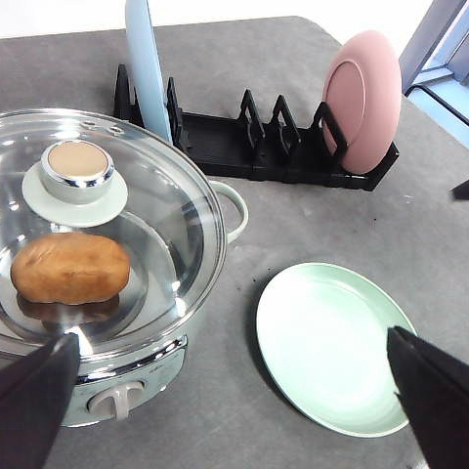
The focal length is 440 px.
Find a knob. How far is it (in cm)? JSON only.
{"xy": [115, 401], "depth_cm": 30.2}
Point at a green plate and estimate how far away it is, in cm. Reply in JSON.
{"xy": [323, 319], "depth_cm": 53.1}
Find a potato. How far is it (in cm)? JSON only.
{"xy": [63, 268], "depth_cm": 36.3}
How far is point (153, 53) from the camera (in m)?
0.478
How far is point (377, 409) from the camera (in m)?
0.475
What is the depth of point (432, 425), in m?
0.101
